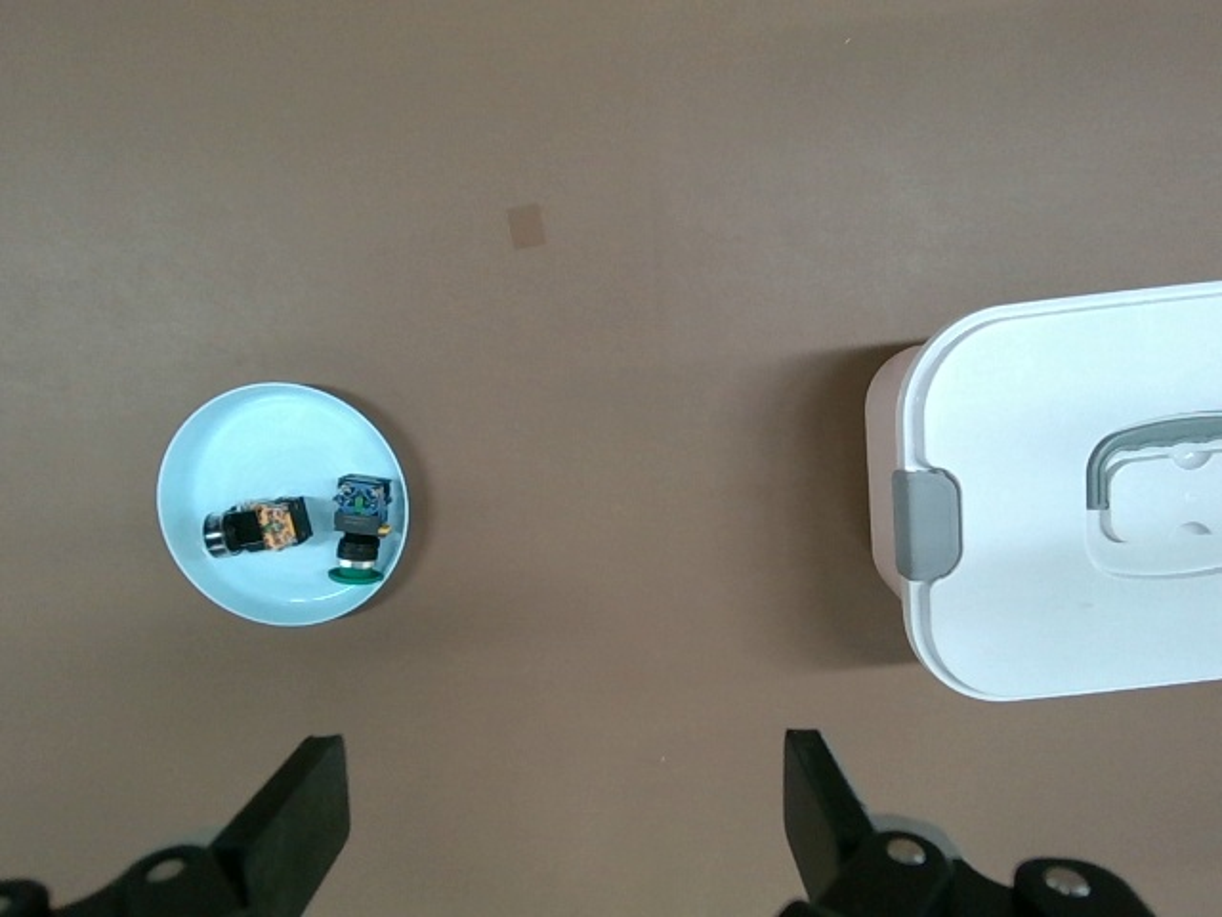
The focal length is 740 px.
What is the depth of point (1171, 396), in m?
0.41
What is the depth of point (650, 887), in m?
0.62
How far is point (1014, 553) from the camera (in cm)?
42.1
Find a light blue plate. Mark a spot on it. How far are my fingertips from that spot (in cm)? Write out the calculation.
Where the fingertips would meet: at (570, 746), depth ≈ 16.4 cm
Light blue plate: at (273, 438), depth ≈ 55.4 cm
Ahead = object depth - fingertip depth = 55.4 - 16.4 = 39.0 cm
Right of the fingertips ≈ -24.8 cm
Down from the fingertips ≈ -8.4 cm
Distance = √(ahead² + right² + down²) = √(39.0² + (-24.8)² + (-8.4)²) = 47.0 cm
